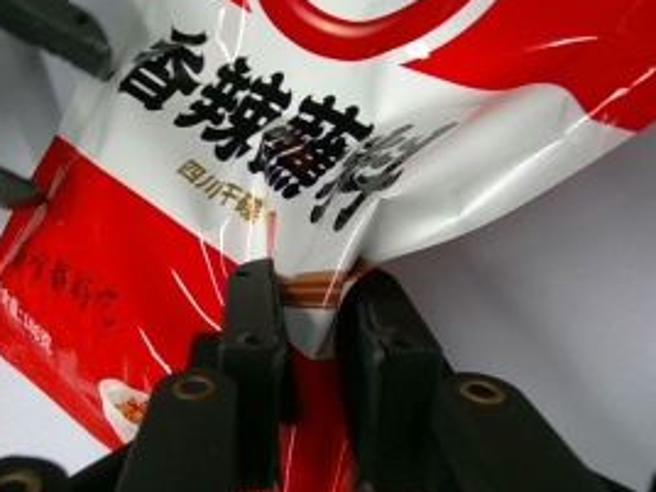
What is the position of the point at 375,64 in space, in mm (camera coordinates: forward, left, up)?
(103, -8, 34)

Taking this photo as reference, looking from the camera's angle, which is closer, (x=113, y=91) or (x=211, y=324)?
(x=211, y=324)

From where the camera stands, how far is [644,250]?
0.375ft

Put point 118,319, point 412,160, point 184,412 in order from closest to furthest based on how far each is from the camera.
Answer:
1. point 184,412
2. point 412,160
3. point 118,319

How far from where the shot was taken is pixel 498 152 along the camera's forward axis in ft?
0.264

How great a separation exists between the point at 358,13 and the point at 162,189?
0.056 meters

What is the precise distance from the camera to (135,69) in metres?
0.144

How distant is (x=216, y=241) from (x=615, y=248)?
81 mm

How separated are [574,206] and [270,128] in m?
0.066

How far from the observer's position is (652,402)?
108 millimetres

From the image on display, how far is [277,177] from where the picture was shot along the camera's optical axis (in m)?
0.104

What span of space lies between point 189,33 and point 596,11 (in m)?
0.095

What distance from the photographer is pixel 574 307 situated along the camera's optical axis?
4.55 inches

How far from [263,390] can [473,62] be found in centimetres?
6.5

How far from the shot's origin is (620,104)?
78 mm

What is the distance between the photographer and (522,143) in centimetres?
8.0

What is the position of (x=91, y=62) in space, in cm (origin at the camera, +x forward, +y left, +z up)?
(14.5, 6.7, 5.2)

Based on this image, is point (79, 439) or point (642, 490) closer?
point (642, 490)

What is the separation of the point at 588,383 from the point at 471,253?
3.4 centimetres

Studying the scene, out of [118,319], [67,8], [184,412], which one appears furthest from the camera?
[67,8]

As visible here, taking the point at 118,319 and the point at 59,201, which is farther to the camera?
the point at 59,201

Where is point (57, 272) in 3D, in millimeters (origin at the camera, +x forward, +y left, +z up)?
(125, 68, -7)

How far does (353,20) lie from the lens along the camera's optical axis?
11.0 centimetres
